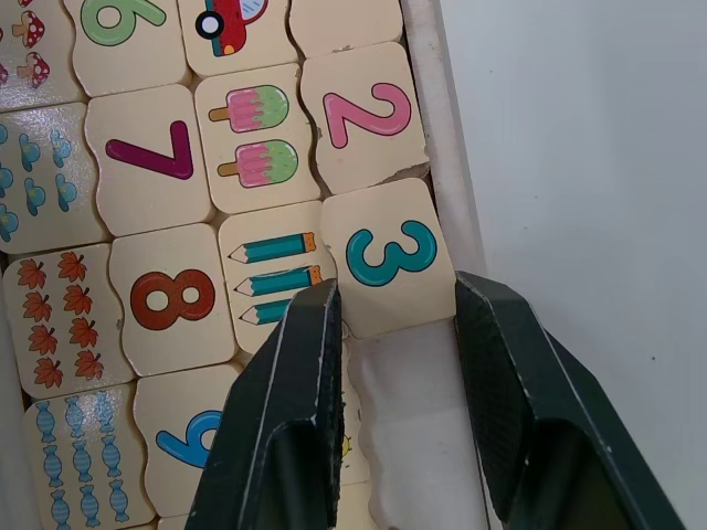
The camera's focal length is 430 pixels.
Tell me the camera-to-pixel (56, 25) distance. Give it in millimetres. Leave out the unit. 109
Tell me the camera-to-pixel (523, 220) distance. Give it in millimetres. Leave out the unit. 114
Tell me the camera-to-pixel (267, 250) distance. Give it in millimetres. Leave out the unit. 108
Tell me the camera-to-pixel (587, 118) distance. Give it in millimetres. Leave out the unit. 115
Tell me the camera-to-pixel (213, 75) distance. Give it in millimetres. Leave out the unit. 109
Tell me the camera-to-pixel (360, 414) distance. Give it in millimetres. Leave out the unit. 108
